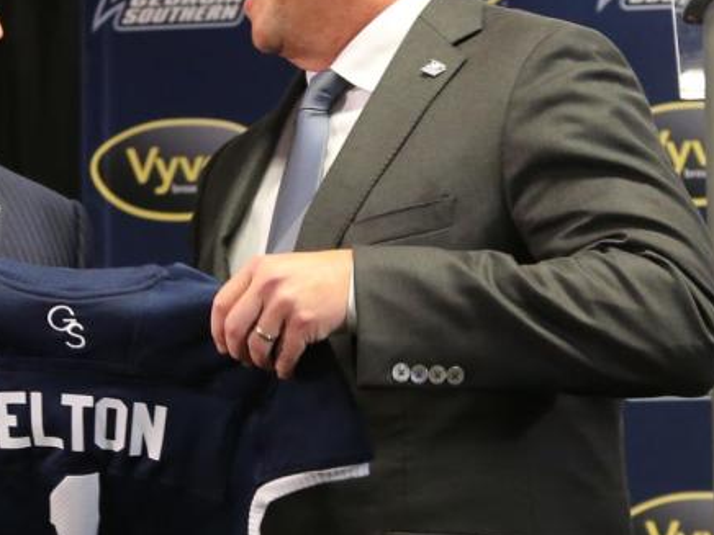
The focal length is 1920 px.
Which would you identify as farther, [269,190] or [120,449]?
[269,190]

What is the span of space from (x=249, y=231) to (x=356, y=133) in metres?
0.28

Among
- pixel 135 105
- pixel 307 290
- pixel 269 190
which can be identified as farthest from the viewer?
pixel 135 105

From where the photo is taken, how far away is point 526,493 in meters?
2.10

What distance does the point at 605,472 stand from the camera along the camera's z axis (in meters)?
2.18

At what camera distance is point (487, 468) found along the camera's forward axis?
209 centimetres

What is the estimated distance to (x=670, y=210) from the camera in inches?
82.6

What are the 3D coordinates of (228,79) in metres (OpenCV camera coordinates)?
(-0.31, -0.46, 4.68)

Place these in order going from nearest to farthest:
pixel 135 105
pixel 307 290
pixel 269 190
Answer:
pixel 307 290 < pixel 269 190 < pixel 135 105

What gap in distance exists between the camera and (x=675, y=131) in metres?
4.75

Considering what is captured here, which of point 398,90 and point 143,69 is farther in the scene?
point 143,69

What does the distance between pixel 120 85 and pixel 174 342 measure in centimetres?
272

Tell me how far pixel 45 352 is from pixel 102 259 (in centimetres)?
271

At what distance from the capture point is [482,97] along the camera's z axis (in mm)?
2215

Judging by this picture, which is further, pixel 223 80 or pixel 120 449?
pixel 223 80

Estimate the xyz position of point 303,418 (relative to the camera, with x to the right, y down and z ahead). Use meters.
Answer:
(-0.06, 0.16, 1.99)

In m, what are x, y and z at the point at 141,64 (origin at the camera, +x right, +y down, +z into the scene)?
(-0.53, -0.50, 4.68)

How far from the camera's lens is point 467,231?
2163 millimetres

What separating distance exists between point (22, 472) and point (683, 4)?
1041mm

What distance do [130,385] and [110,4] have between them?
2730 millimetres

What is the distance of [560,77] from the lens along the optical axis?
219 centimetres

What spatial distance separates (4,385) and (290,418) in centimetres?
32

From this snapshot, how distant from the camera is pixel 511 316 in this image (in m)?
1.95
